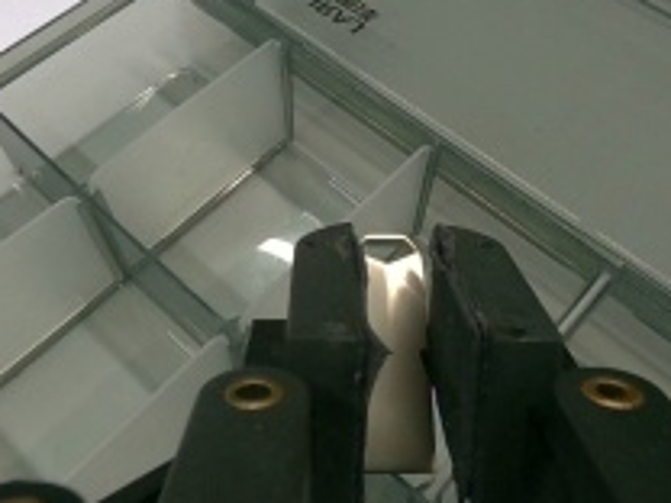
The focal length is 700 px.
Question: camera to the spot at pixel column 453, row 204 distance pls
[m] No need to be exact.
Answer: Roughly 0.18 meters.

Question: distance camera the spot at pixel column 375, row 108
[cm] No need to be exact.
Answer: 17 centimeters.

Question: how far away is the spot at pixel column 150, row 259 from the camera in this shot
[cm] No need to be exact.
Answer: 15 centimeters or so.

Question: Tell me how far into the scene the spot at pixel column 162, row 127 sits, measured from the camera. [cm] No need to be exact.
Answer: I'd estimate 16 centimeters.

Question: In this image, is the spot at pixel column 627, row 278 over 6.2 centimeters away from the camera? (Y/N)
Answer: Y

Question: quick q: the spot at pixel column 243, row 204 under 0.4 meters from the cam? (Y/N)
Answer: Y

